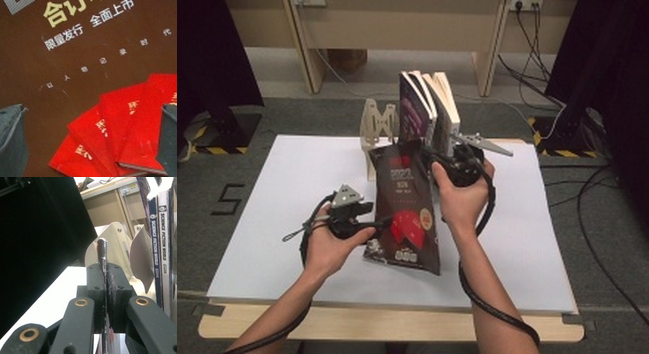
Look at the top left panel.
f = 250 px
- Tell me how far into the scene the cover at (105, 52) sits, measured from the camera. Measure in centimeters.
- The camera is 16.4cm from the cover at (105, 52).
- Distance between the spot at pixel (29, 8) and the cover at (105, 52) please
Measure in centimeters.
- Straight line: 5.8cm.
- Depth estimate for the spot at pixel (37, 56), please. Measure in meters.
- It's 0.173m away.
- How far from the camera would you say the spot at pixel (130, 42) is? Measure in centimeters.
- About 15.9cm.
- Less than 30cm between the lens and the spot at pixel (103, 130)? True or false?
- true
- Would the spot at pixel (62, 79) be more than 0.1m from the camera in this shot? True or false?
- true
